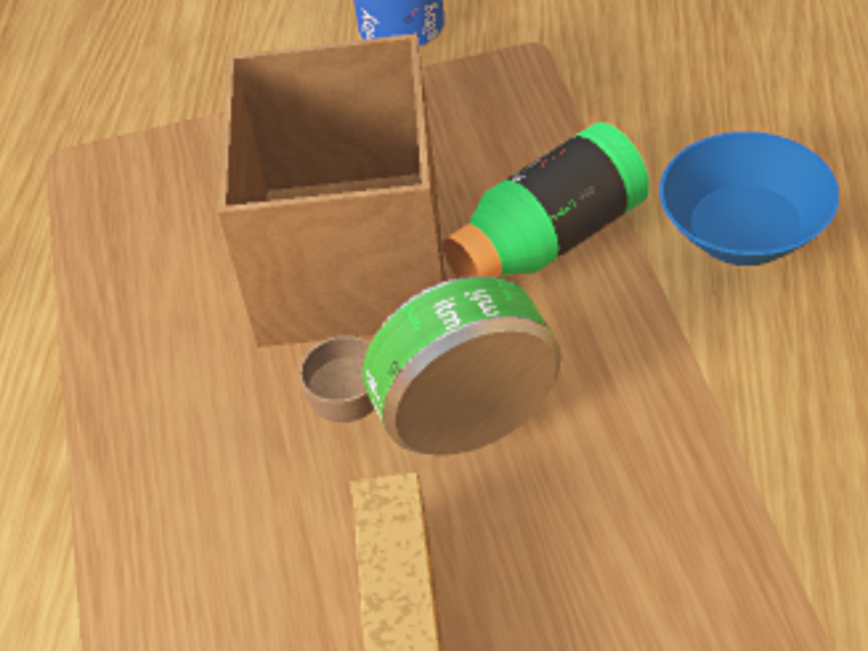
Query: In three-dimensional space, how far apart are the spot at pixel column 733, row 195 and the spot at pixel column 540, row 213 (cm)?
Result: 11.6 centimeters
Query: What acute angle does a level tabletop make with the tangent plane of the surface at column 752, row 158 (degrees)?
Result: 57 degrees
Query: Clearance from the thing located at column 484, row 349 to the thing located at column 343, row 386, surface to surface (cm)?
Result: 1.1 centimeters
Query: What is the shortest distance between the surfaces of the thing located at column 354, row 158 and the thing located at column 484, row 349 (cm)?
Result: 4.2 centimeters
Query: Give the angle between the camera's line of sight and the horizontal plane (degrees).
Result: 49 degrees
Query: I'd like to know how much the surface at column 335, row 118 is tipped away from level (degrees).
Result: 90 degrees
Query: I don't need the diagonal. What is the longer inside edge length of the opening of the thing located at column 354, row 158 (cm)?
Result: 10.6 centimeters
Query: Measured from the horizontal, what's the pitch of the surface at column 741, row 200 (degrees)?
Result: 0 degrees
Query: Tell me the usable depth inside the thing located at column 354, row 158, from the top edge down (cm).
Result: 9.2 centimeters
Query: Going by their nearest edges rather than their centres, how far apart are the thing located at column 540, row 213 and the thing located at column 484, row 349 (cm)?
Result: 4.3 centimeters
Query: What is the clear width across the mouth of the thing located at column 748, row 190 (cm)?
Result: 8.4 centimeters
